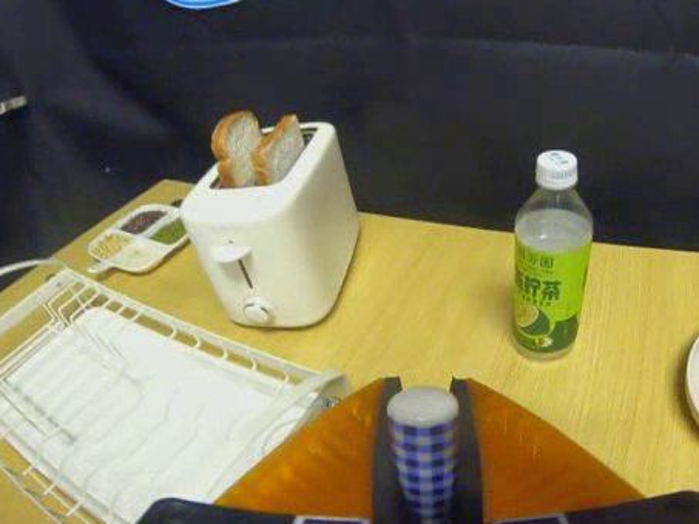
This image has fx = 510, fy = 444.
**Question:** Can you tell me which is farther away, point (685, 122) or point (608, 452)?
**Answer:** point (685, 122)

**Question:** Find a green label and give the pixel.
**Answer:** (551, 268)

